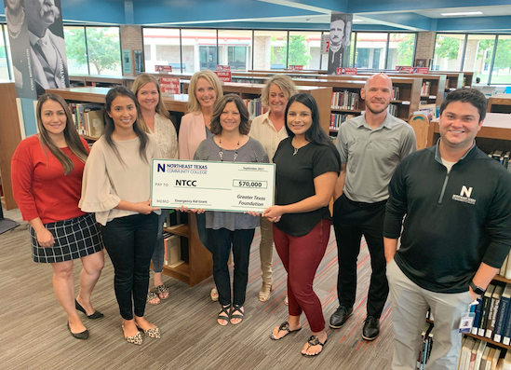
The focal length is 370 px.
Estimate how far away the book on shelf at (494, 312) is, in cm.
186.2
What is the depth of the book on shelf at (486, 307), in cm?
187.9
